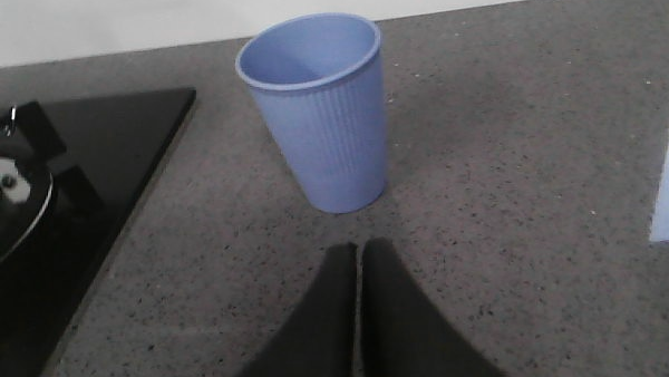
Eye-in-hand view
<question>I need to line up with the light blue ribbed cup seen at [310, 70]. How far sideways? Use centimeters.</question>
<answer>left by 2.9 cm</answer>
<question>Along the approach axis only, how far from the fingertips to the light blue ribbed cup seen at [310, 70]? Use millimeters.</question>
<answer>240 mm</answer>
